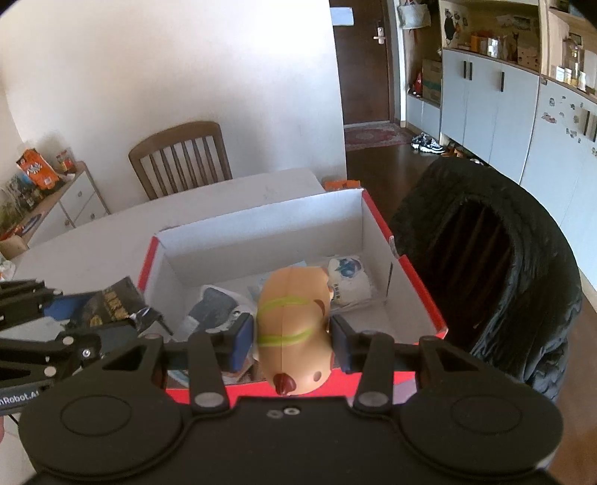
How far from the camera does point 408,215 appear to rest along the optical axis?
2.154 feet

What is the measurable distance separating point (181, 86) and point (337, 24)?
2031 mm

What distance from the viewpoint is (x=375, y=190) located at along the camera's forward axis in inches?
73.86

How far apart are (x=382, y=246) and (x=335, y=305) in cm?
8.4

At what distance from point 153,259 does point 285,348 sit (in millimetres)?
252

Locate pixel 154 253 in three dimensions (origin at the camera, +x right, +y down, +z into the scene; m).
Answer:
(-0.172, -0.001, 0.315)

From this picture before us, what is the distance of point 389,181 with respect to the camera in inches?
76.66

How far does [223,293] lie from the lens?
31.3 centimetres

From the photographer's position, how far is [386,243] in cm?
27.8

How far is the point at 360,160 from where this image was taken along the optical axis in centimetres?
220.9

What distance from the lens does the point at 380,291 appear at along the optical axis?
1.101ft

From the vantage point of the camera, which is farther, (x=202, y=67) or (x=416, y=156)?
(x=416, y=156)

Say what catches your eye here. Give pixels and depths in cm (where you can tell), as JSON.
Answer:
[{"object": "white pouch", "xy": [349, 280], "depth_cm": 31.2}, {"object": "black coat", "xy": [538, 268]}, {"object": "tan toy animal", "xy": [293, 328], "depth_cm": 12.7}, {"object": "red box", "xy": [422, 295], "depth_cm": 21.7}, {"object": "wooden chair", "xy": [179, 157], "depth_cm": 116.9}]

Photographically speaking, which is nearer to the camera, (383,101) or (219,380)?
(219,380)

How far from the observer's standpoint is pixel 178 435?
0.043 meters

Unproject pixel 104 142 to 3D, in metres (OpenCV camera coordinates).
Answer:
(-0.899, -0.535, 1.020)

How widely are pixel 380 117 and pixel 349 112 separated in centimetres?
39.6

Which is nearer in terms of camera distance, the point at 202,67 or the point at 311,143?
the point at 202,67
